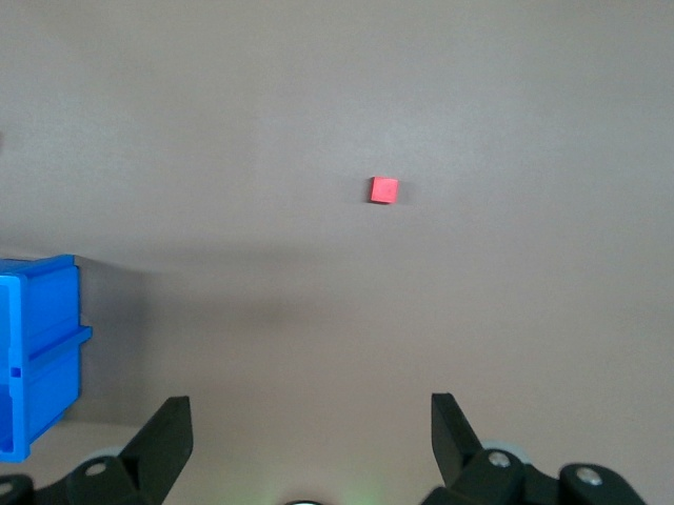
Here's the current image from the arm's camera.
1. Need depth of point [90, 37] from the camera.
58.3 centimeters
2. Depth estimate for point [477, 228], please.
63.5 centimeters
3. What distance is there between point [118, 185] and point [477, 228]?
55.7 centimeters
4. Compute the depth of point [118, 185] in camera coordinates.
61.7 centimeters
5. What's the spatial distance between point [44, 120] and point [90, 37]?
14.0 centimeters
